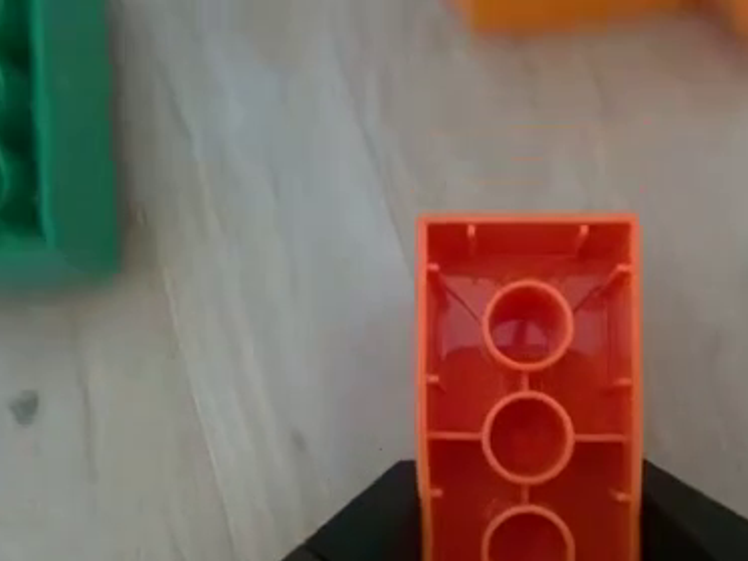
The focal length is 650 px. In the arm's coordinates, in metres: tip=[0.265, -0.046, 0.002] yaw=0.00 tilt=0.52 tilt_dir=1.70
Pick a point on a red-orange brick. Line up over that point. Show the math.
Red-orange brick: at (529, 435)
Spot straight below the gripper: (511, 481)
Gap right in the picture ≈ 0.003 m
Gap up in the picture ≈ 0.006 m
Picture right, in the arm's axes = (cos(yaw), sin(yaw)) = (cos(0.00), sin(0.00)) = (1.000, 0.000)
Picture up, in the arm's axes = (-sin(yaw), cos(yaw)) = (0.000, 1.000)
Move = gap right · picture right + gap up · picture up = 0.003 · (1.000, 0.000) + 0.006 · (0.000, 1.000) = (0.003, 0.006) m
Target = tip + move = (0.265, -0.046) + (0.003, 0.006) = (0.268, -0.040) m
Distance to move = √(0.003² + 0.006²) = 0.007 m
Already lined up (within 0.02 m)? 0.007 < 0.02, so yes
